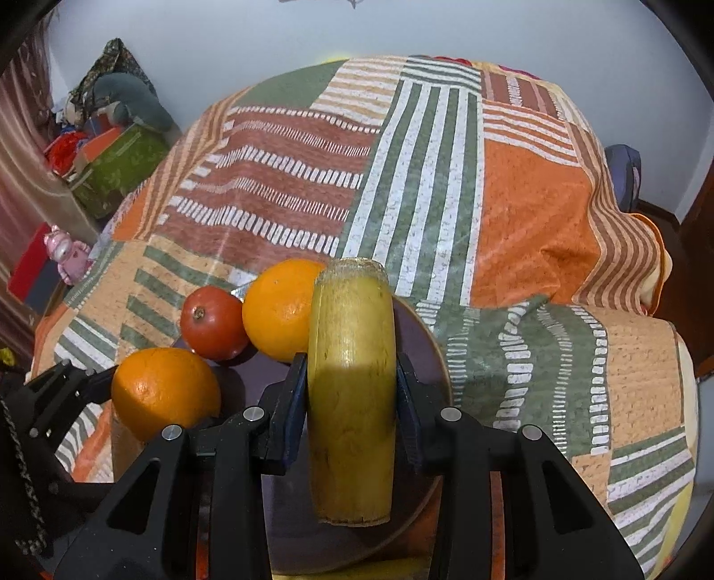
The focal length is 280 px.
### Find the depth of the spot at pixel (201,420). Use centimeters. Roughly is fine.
11 centimeters.

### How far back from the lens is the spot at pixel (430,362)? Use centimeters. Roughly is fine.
13 centimeters.

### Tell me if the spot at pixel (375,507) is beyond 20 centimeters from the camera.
No.

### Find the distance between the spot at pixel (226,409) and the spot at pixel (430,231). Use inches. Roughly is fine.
8 inches.

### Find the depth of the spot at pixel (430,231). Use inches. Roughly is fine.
8 inches.

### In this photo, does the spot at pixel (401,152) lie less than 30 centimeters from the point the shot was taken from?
Yes.

